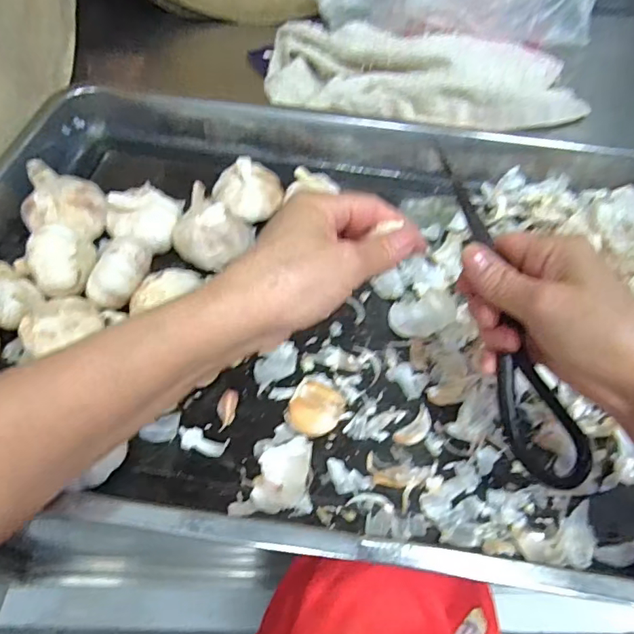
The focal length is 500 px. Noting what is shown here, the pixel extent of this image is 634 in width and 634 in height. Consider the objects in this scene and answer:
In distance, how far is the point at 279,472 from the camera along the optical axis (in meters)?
0.32

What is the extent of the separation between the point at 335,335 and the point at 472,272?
0.462 ft

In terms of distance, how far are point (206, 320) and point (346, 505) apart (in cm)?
15.6

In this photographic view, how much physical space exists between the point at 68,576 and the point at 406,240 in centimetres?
91.7

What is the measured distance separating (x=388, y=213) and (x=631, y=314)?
0.14m

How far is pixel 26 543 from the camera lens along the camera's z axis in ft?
2.86

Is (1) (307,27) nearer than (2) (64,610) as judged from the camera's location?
Yes

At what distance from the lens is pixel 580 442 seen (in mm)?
291

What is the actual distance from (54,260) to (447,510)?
325 mm

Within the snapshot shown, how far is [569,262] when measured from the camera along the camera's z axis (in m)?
0.25

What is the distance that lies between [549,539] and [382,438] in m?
0.12

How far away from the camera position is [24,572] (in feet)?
2.81

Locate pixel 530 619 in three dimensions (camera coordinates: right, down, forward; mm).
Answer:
(389, 550, 840)

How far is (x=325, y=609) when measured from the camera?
36.5 centimetres

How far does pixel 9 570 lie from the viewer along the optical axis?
2.807ft

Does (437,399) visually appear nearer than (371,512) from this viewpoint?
No

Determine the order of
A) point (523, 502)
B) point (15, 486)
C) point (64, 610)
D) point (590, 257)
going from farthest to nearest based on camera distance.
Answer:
point (64, 610) > point (523, 502) > point (590, 257) > point (15, 486)

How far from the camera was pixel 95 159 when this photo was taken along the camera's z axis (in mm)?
511

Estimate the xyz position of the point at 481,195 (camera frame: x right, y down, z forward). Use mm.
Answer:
(156, -111, 465)

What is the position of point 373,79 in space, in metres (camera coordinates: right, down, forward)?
(0.062, -0.242, 0.528)

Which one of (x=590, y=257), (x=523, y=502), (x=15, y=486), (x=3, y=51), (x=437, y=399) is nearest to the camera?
(x=15, y=486)

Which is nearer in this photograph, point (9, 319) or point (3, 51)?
point (9, 319)

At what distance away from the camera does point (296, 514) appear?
0.31 meters
